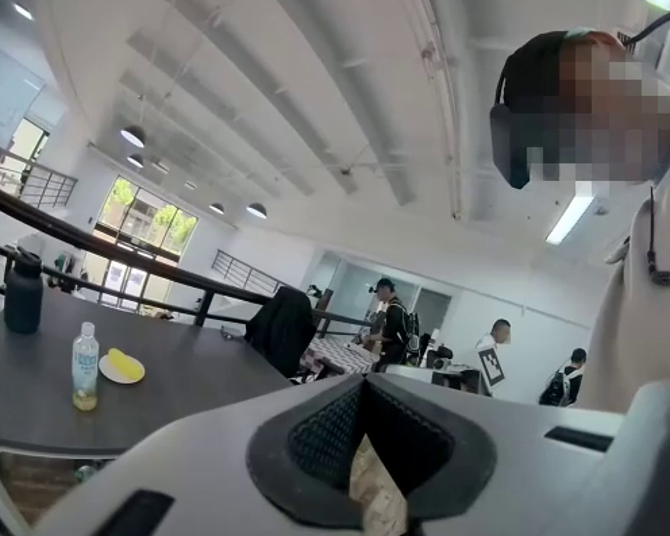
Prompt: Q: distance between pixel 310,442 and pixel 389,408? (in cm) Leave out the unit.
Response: 4

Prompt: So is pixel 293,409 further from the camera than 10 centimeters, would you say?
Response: no

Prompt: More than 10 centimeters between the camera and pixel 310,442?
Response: no

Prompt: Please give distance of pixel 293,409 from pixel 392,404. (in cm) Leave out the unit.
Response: 4

